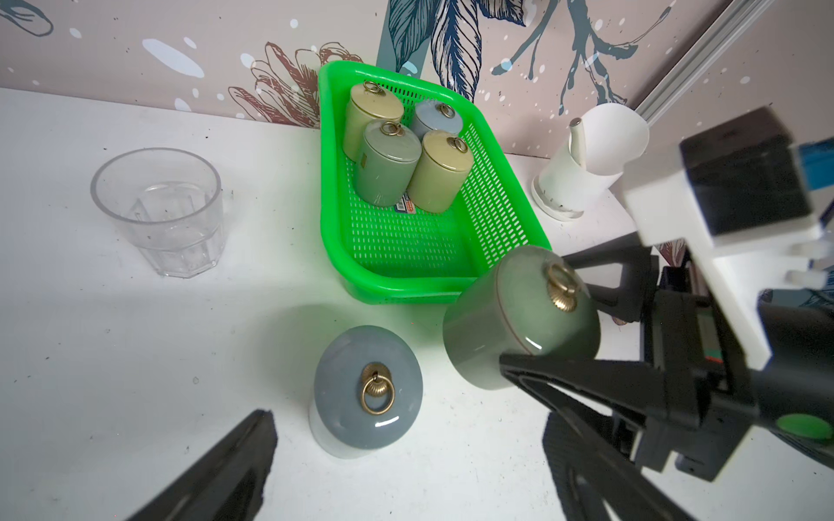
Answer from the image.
Q: Sweeping the gripper from the image's right edge toward its left edge, which object does it meet first, the green canister seen at (519, 316) or the grey canister seen at (367, 387)?
A: The green canister
Q: If this photo were rotated 180 degrees, would the grey canister seen at (367, 387) end up to the left or right of the green canister seen at (519, 316)?
A: Right
